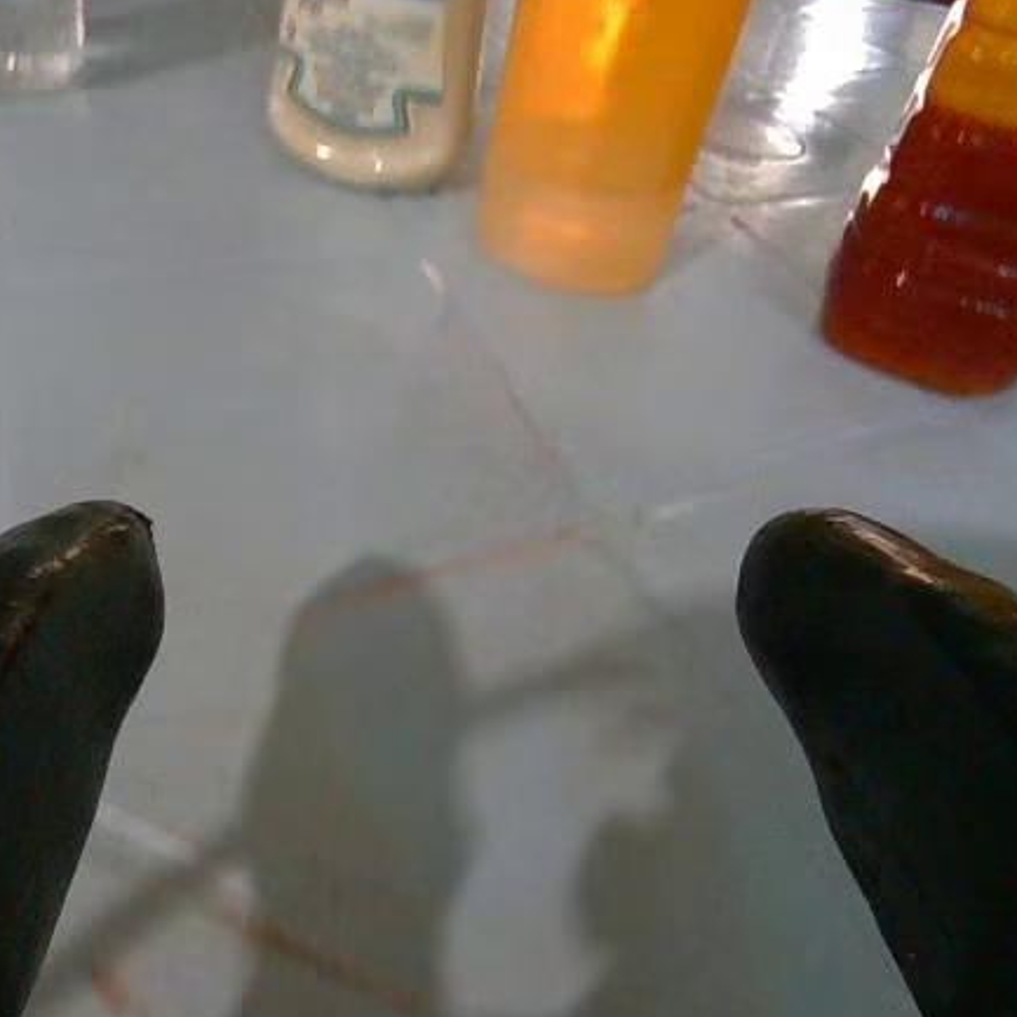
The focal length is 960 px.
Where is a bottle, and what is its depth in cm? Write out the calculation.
Location: (379, 38)
Edge pixels: (279, 45), (475, 69)
Apparent size = √((475 - 279)² + (69 - 45)²) = 197 px
Actual size ≈ 5.4 cm
Depth = focal length × actual size / apparent size = 960 × 5.4 / 197 = 26.3 cm
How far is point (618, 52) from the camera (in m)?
0.213
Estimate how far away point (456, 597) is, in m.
0.158
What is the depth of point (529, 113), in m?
0.231
